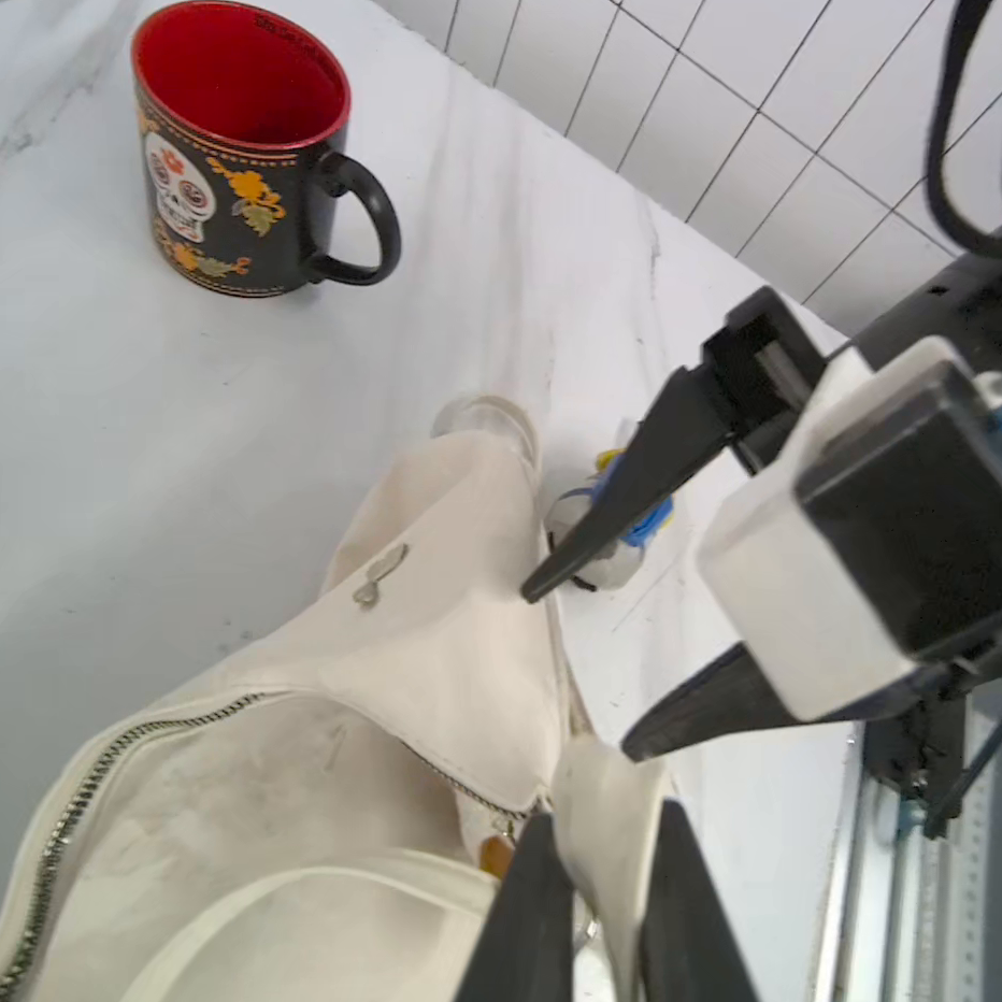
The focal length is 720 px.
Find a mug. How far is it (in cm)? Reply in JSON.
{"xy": [243, 90], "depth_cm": 40.4}
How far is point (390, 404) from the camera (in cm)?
43.7
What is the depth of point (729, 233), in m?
0.68
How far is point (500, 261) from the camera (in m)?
0.53
